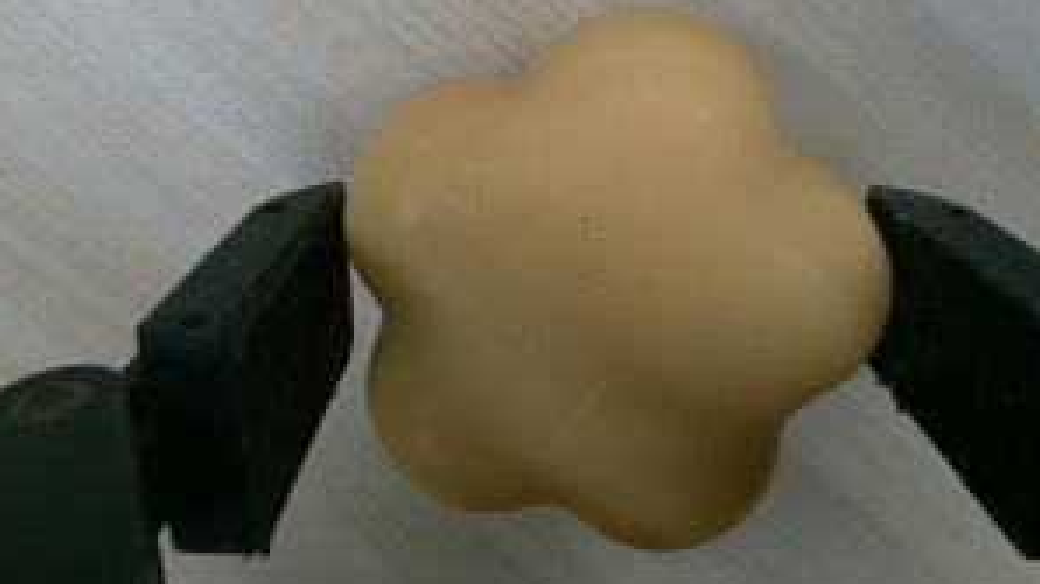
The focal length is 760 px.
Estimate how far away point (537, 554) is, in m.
0.13
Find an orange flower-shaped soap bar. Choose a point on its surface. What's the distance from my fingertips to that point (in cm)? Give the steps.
Where the fingertips would meet: pixel (594, 229), depth ≈ 11.2 cm
Orange flower-shaped soap bar: pixel (625, 271), depth ≈ 7.3 cm
Ahead = object depth − fingertip depth = 7.3 − 11.2 = -3.9 cm
Right of the fingertips ≈ 0.0 cm
Down from the fingertips ≈ 0.2 cm
Total distance = √(ahead² + right² + down²) = √((-3.9)² + 0.0² + 0.2²) = 3.9 cm
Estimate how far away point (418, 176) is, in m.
0.07
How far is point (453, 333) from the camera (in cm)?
7.7
